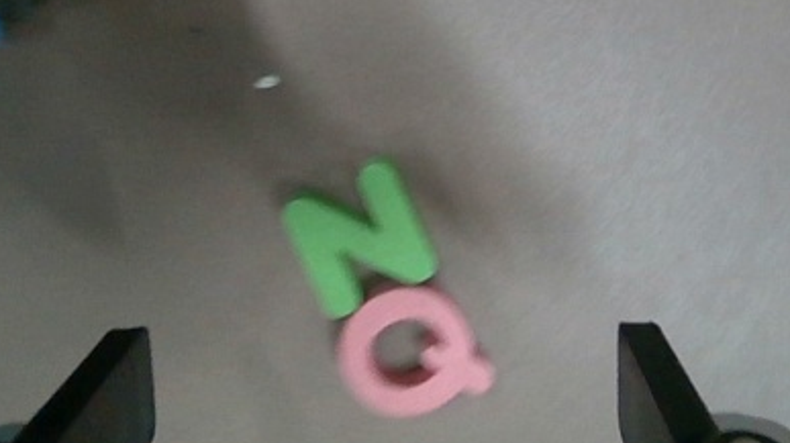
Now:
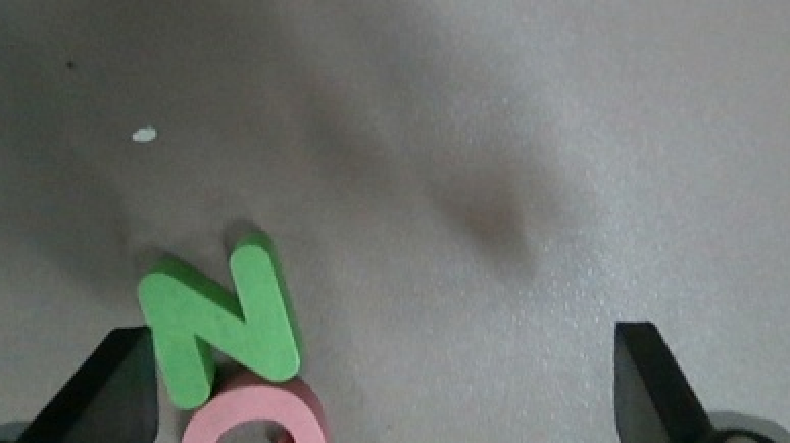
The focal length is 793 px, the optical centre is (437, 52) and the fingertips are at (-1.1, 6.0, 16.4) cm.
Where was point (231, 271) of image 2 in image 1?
[359, 191]
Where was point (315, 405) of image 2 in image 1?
[453, 301]
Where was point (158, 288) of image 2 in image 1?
[299, 214]
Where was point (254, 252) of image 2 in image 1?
[377, 172]
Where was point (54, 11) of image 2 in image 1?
out of view
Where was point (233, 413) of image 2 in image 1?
[382, 316]
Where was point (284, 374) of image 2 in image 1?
[422, 277]
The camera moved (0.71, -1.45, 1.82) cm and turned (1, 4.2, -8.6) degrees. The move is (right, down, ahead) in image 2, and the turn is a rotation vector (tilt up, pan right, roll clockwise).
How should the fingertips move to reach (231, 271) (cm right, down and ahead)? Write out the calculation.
Match in image 1: (359, 191)
Lens distortion: small
With the camera's turn undone = (359, 191) rotated by (-1, -4.2, 8.6) degrees = (278, 189)
Disparity in y = 189 - 271 = -82 px
Pixels from centre = 189 - 52 = 137 px
Depth = (focal length * move down - pixels from centre * move ahead) / disparity = (793 * (-1.45) - 137 * 1.82) / (-82) = (-1149.85 - 249.34) / (-82) = -1399.19 / (-82) = 17.1 cm
Right of the camera = (x - centre x) * depth / focal length = (231 - 437) * 17.1 / 793 = -4.4 cm
Down from the camera = (y - centre y) * depth / focal length = (271 - 52) * 17.1 / 793 = 4.7 cm
Offset = (right, down, depth) - fingertips = (-4.4, 4.7, 17.1) - (-1.1, 6.0, 16.4) = (-3.3, -1.3, 0.7) cm
If I closed now, would that point be between the fingertips? maybe
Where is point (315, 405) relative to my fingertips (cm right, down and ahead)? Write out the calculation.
Match in image 1: (453, 301)
Lens distortion: small
With the camera's turn undone = (453, 301) rotated by (-1, -4.2, 8.6) degrees = (356, 312)
Disparity in y = 312 - 405 = -93 px
Pixels from centre = 312 - 52 = 260 px
Depth = (focal length * move down - pixels from centre * move ahead) / disparity = (793 * (-1.45) - 260 * 1.82) / (-93) = (-1149.85 - 473.2) / (-93) = -1623.05 / (-93) = 17.5 cm
Right of the camera = (x - centre x) * depth / focal length = (315 - 437) * 17.5 / 793 = -2.7 cm
Down from the camera = (y - centre y) * depth / focal length = (405 - 52) * 17.5 / 793 = 7.8 cm
Offset = (right, down, depth) - fingertips = (-2.7, 7.8, 17.5) - (-1.1, 6.0, 16.4) = (-1.6, 1.8, 1.1) cm
If I closed now, would that point be between the fingertips? no
